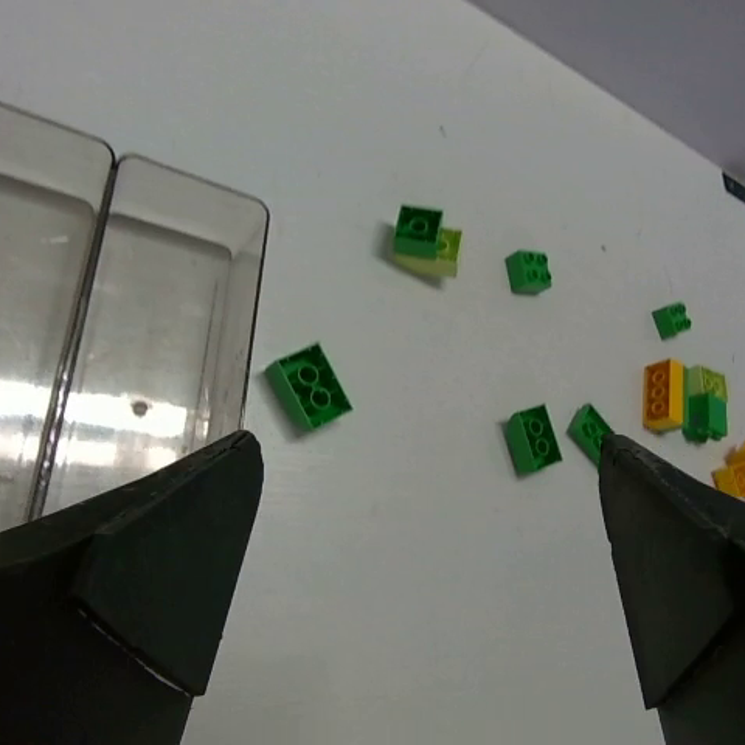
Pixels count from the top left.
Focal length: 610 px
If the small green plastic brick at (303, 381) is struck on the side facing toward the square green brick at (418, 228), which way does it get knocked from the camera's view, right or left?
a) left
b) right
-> a
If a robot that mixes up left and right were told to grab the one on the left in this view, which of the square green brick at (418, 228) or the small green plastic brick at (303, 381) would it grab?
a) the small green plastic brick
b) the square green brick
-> b
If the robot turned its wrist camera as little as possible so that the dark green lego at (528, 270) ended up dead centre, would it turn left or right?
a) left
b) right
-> b
